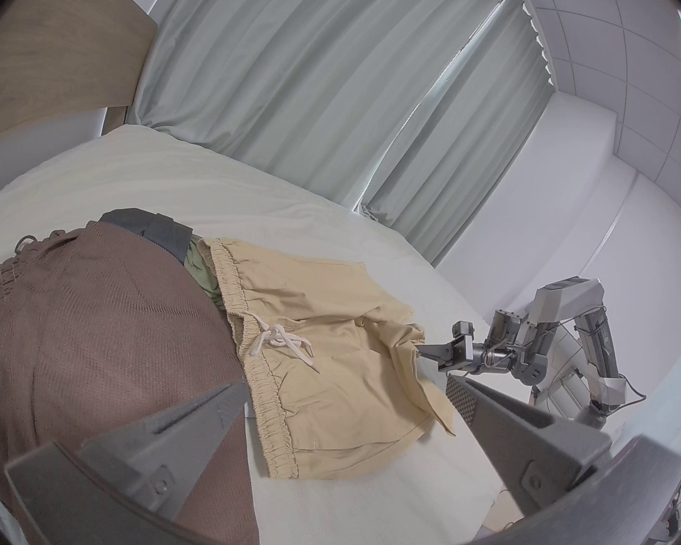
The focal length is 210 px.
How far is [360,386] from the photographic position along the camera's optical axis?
0.30 meters

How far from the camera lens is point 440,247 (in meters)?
2.13

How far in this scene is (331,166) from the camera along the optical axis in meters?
1.23

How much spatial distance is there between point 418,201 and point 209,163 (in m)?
1.53

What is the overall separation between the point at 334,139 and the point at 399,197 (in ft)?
2.26

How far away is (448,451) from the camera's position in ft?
0.86

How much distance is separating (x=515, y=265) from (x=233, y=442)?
2.57m

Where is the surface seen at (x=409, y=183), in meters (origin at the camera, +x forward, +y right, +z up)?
(1.502, 0.520, 0.675)

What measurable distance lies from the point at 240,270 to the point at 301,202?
734 mm

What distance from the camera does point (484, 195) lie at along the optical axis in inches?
73.87

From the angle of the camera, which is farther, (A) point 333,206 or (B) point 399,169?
(B) point 399,169

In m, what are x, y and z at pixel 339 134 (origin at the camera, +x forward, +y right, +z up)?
(1.107, -0.010, 0.805)

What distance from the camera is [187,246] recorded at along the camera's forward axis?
266 mm

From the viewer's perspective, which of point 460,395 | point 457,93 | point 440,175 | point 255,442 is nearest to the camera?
point 460,395

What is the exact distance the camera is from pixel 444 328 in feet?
2.12

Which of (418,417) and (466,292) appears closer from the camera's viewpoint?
(418,417)

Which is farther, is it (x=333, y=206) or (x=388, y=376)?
(x=333, y=206)

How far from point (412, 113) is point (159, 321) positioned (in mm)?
1596

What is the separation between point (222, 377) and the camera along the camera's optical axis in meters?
0.18

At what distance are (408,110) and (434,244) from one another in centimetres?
133.1

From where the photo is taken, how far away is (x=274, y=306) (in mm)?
289

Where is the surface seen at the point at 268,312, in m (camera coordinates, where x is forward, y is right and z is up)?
(0.281, -0.098, -0.055)

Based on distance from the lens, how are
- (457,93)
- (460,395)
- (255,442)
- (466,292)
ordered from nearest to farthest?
(460,395), (255,442), (457,93), (466,292)
